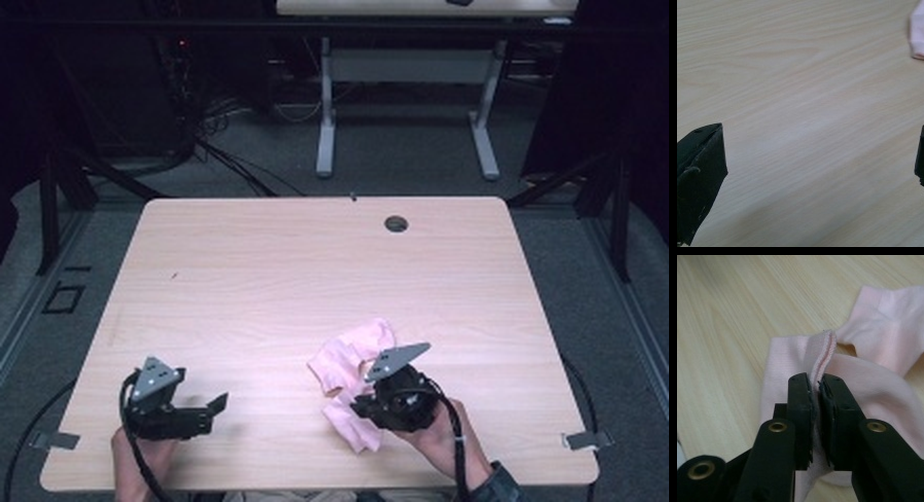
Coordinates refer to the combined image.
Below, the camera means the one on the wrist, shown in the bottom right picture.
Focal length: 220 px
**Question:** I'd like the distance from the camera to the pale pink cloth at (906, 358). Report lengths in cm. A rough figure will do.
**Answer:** Measured from the camera, the pale pink cloth at (906, 358) is 16 cm away.

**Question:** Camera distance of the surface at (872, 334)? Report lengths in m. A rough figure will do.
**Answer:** Measured from the camera, the surface at (872, 334) is 0.17 m away.

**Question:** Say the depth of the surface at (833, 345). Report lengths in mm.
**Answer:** The surface at (833, 345) is at a depth of 107 mm.

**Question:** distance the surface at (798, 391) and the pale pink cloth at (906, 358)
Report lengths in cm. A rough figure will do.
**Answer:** The Euclidean distance from the surface at (798, 391) to the pale pink cloth at (906, 358) measures 10 cm.

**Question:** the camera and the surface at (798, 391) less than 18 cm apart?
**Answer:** yes

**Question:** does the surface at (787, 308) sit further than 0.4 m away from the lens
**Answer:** no

